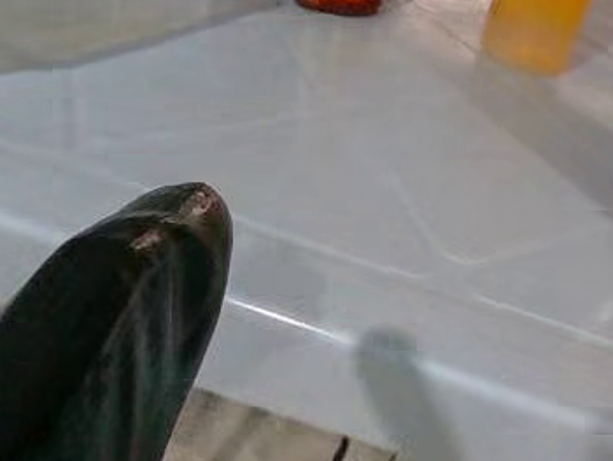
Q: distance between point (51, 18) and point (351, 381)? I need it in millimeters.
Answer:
roughly 211 mm
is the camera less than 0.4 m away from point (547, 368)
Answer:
yes
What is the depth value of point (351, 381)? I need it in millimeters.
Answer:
Close to 209 mm.
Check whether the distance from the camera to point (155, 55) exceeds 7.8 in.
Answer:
yes
